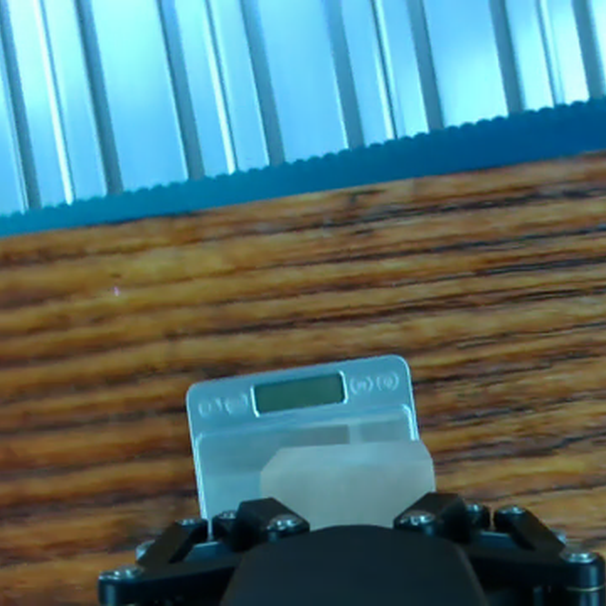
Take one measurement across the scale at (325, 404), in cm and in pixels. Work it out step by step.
Real size ≈ 10.5 cm
Opposite edges: (193, 451), (415, 419)
Size in pixels = sqrt((415 - 193)^2 + (451 - 419)^2) = 224 px
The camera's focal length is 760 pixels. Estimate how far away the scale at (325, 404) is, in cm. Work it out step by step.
Depth = focal length * real size / size in pixels = 760 * 10.5 / 224 = 35.6 cm
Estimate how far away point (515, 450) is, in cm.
37.0
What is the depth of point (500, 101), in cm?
37.1
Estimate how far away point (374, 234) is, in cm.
36.9
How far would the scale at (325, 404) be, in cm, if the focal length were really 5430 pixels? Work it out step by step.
Depth = focal length * real size / size in pixels = 5430 * 10.5 / 224 = 254.5 cm
